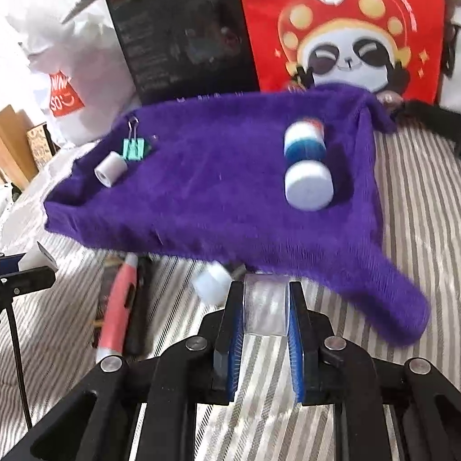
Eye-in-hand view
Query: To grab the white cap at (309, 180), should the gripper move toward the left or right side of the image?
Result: Right
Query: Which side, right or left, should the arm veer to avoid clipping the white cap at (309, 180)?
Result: Left
